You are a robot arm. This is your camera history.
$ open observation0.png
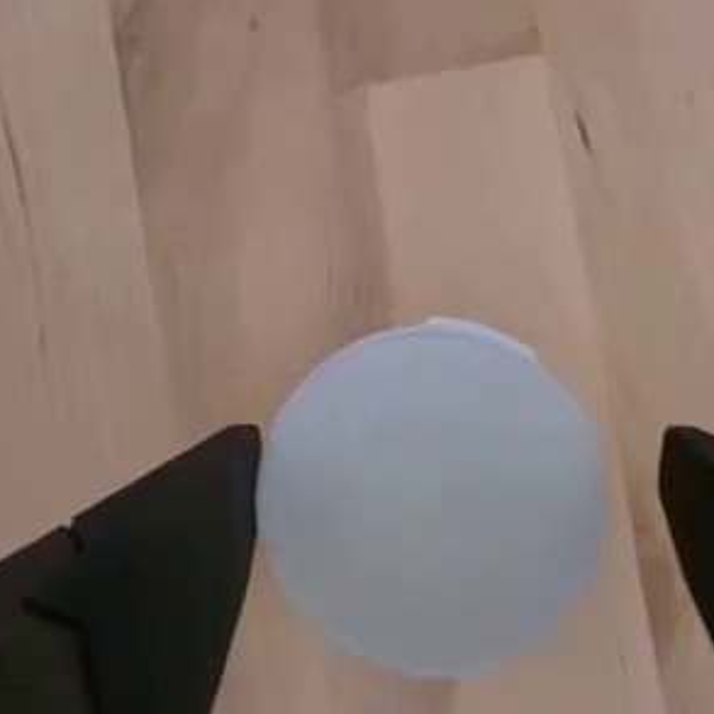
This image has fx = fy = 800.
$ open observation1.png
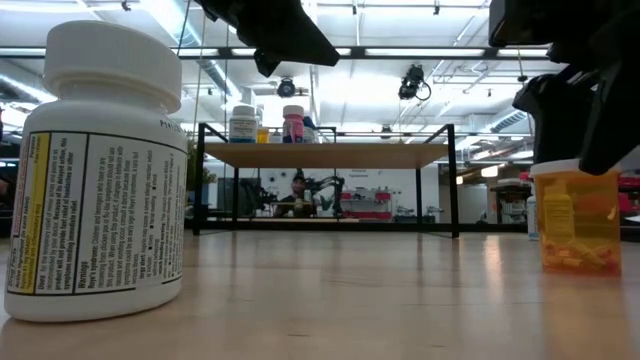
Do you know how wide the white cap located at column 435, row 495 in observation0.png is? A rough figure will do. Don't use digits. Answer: forty-four millimetres
